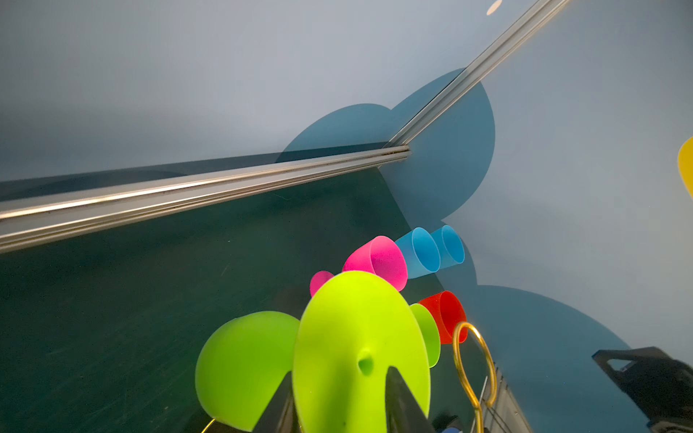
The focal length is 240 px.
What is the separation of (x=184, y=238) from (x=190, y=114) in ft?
0.542

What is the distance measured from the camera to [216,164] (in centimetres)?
37.5

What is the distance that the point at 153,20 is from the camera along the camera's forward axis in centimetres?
18.7

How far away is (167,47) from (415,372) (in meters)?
0.277

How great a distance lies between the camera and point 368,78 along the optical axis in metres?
0.409

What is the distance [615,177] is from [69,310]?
0.902 meters

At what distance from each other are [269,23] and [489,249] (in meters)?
0.710

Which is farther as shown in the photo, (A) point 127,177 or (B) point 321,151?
(B) point 321,151

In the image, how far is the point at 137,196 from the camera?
27.1 cm

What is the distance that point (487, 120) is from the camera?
0.634m

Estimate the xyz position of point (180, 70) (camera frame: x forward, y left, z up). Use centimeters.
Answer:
(22.7, 14.8, 11.9)

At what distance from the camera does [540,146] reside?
0.584 meters

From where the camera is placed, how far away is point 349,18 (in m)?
0.285

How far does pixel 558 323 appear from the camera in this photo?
63.4 centimetres

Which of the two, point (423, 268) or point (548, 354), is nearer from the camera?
point (423, 268)

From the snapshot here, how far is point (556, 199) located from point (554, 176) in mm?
51

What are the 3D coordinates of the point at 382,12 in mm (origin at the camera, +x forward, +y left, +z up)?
(306, -42, 217)

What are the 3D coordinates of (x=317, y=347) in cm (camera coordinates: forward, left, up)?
(8.9, 1.1, -4.7)

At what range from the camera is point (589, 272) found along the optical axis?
576 mm

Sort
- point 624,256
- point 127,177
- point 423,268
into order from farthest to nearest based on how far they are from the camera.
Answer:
point 624,256, point 423,268, point 127,177

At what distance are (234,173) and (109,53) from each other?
181mm

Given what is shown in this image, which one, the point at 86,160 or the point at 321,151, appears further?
the point at 321,151

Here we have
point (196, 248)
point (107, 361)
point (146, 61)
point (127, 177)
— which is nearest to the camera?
point (146, 61)
